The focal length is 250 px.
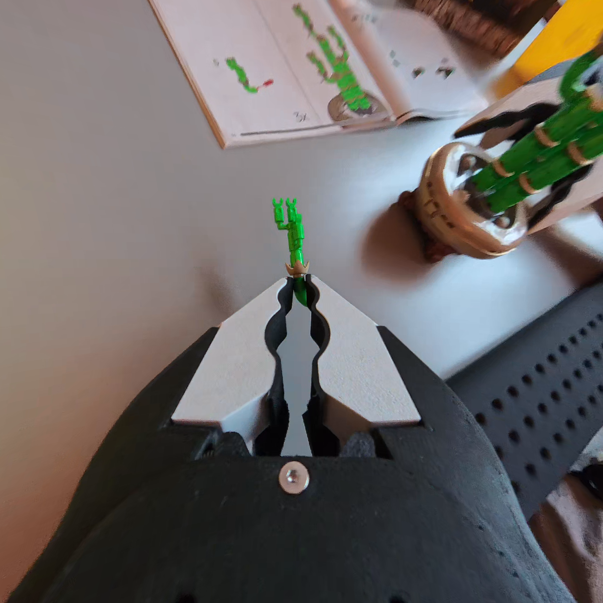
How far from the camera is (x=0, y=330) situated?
0.126 m

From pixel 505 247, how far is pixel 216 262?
217 mm

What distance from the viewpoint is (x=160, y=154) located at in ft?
0.587

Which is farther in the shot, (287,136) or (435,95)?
(435,95)

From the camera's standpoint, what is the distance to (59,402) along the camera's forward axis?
126mm

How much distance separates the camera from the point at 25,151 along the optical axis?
15.2 cm

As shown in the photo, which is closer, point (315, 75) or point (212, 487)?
point (212, 487)

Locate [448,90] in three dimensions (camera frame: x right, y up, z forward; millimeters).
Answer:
(192, 275, 330)

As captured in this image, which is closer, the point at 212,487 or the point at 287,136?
the point at 212,487

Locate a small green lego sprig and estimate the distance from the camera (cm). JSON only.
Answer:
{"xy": [292, 228], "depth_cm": 13.9}

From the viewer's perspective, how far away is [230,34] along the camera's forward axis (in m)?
0.230

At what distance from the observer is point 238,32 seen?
9.20 inches

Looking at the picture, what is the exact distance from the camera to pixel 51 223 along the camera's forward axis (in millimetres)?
146

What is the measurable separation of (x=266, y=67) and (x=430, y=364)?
0.301 meters

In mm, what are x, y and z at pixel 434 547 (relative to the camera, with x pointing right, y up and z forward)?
(22, -40, 41)

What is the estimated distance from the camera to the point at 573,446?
20.0 centimetres

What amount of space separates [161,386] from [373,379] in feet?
0.203

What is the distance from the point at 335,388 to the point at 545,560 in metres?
0.047
